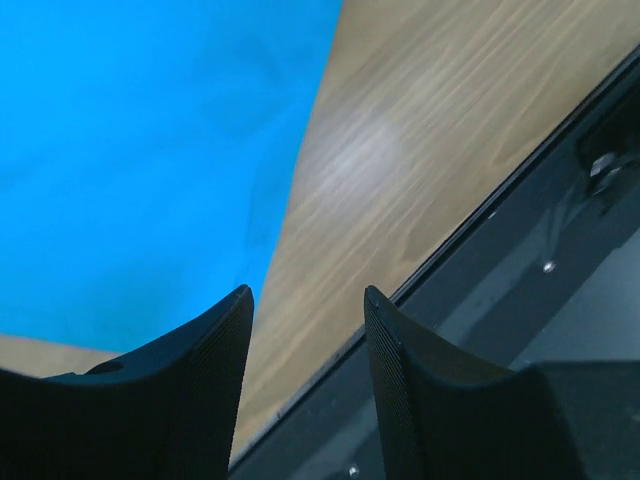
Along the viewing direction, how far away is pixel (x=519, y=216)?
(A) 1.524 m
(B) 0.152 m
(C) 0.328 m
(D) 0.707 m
C
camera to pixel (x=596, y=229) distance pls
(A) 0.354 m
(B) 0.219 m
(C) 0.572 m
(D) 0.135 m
A
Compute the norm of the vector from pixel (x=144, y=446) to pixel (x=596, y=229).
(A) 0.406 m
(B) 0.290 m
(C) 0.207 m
A
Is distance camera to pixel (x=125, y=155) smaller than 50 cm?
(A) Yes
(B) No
A
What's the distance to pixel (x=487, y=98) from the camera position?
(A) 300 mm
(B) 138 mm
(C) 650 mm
A
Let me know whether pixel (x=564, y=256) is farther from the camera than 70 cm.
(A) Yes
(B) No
B
